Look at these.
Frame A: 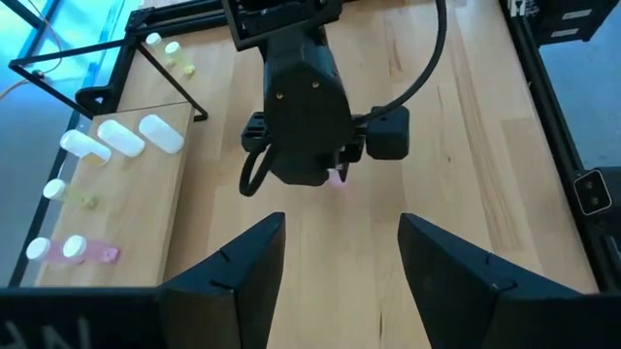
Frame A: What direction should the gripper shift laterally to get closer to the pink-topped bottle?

Left

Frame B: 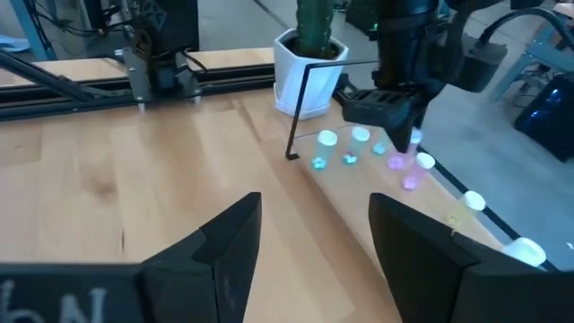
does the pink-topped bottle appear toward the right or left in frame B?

Right

